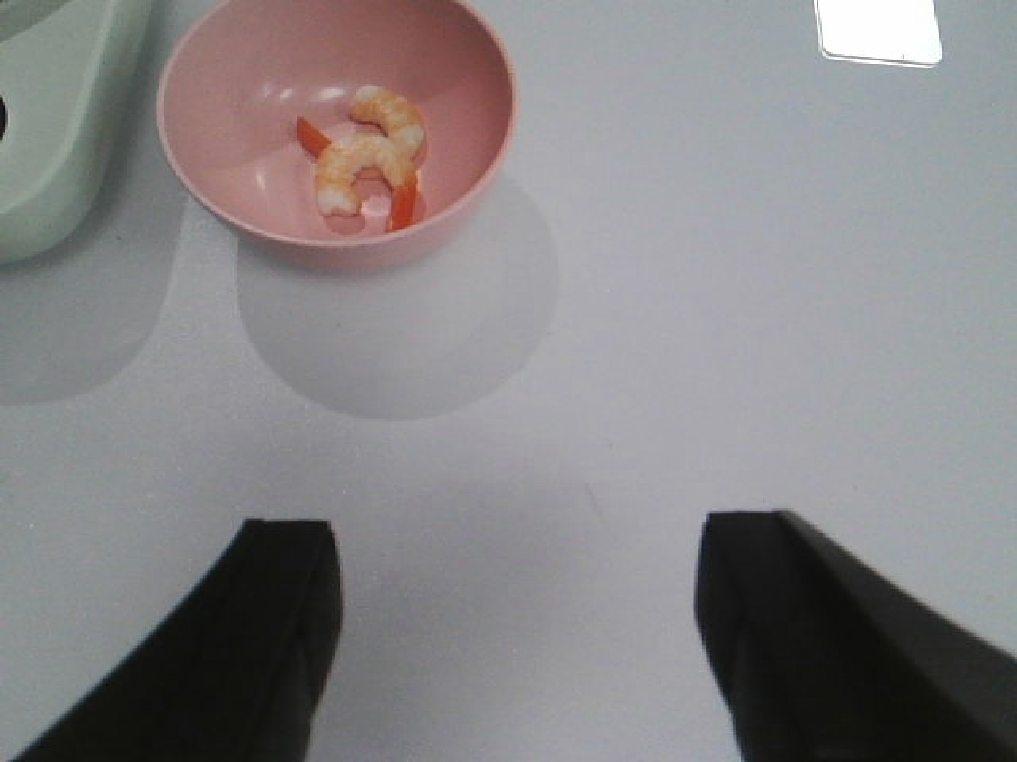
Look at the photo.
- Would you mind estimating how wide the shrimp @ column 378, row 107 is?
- approx. 0.7 in
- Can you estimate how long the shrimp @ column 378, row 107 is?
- approx. 1.5 in
